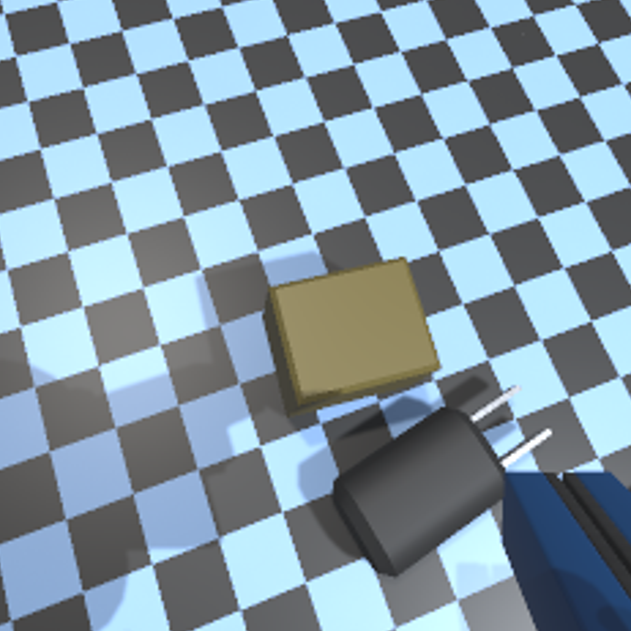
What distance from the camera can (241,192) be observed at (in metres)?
0.20

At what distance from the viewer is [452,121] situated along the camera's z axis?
0.699 ft

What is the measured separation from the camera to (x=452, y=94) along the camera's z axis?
0.706 feet

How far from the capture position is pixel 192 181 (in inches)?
7.78

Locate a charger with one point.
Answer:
(424, 487)

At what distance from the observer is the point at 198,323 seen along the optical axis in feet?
0.62

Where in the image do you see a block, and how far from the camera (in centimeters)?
(348, 337), 15.8 centimeters
